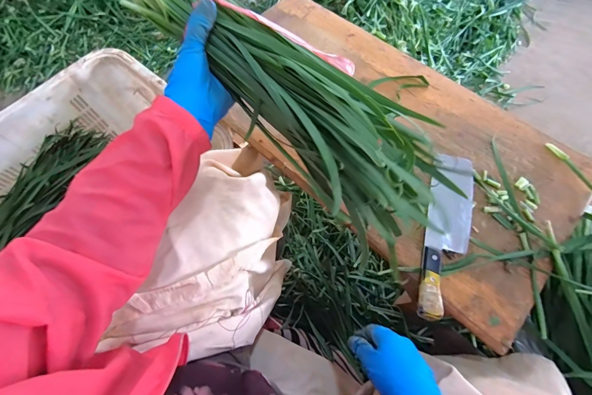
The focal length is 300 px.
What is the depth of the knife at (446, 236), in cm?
47.4
